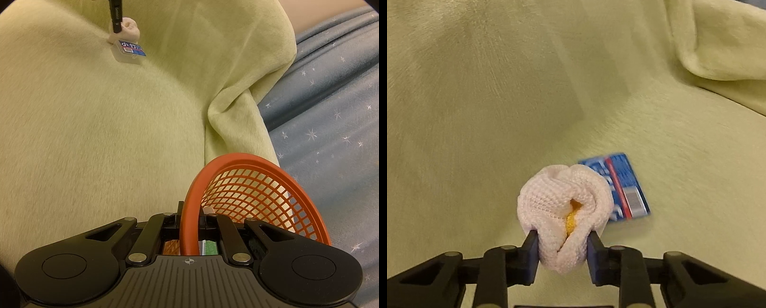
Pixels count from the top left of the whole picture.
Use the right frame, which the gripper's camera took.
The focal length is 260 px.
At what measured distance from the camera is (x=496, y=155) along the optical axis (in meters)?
0.190

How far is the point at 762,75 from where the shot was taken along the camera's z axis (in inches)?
12.70

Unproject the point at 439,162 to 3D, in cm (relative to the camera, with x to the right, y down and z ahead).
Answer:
(-8.6, 0.4, 14.8)

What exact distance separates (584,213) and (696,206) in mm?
153

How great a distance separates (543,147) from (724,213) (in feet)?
0.632

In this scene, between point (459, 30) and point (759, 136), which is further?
point (759, 136)

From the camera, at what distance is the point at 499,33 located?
0.152 meters

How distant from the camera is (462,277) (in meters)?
0.083

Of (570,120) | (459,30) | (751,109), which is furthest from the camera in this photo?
(751,109)

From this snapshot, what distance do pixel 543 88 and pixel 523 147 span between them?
5.1cm

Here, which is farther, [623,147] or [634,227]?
[623,147]

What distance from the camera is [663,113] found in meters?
0.350

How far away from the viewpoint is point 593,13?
0.221 m

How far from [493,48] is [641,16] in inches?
8.79

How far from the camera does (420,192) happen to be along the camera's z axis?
14.1 cm

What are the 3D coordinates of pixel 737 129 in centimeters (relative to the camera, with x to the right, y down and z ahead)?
(23.1, -4.1, 32.3)

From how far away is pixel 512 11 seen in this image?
0.499 feet

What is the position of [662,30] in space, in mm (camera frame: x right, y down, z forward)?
(131, -189, 350)

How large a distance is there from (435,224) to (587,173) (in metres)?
0.112

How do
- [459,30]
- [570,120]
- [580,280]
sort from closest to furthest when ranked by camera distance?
[459,30], [580,280], [570,120]

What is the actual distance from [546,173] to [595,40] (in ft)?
0.507

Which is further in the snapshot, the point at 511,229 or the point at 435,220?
the point at 511,229

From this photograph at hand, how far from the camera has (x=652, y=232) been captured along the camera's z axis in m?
0.226
